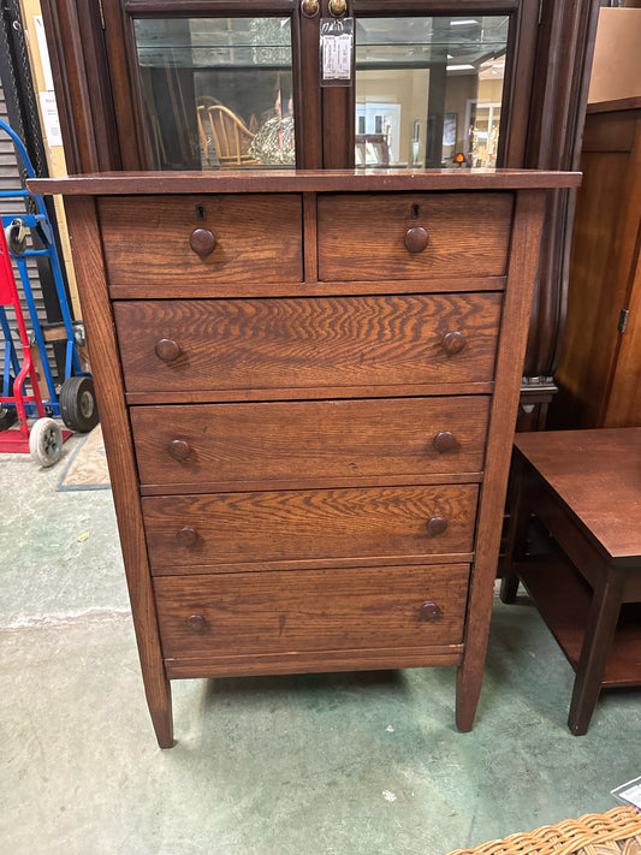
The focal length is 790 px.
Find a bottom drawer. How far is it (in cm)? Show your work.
Pixel: (310, 610)
Endpoints: (159, 617), (464, 603)
Apparent size = sqrt((464 - 159)^2 + (617 - 603)^2) = 305 px
Actual size ≈ 60.3 cm
Depth = focal length * actual size / apparent size = 790 * 60.3 / 305 = 156.2 cm
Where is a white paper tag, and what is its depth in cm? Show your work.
Pixel: (51, 118)
Endpoints: (46, 93), (55, 144)
Apparent size = sqrt((55 - 46)^2 + (144 - 93)^2) = 52 px
Actual size ≈ 20.7 cm
Depth = focal length * actual size / apparent size = 790 * 20.7 / 52 = 314.5 cm
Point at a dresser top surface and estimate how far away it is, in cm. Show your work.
Pixel: (292, 183)
Endpoints: (28, 183), (576, 178)
Apparent size = sqrt((576 - 28)^2 + (183 - 178)^2) = 548 px
Actual size ≈ 84.5 cm
Depth = focal length * actual size / apparent size = 790 * 84.5 / 548 = 121.8 cm
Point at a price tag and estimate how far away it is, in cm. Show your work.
Pixel: (337, 52)
Endpoints: (336, 85), (337, 19)
Apparent size = sqrt((337 - 336)^2 + (85 - 19)^2) = 66 px
Actual size ≈ 13.7 cm
Depth = focal length * actual size / apparent size = 790 * 13.7 / 66 = 164.0 cm
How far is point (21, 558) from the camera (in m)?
2.332
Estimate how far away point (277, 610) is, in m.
1.558
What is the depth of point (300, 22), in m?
1.627
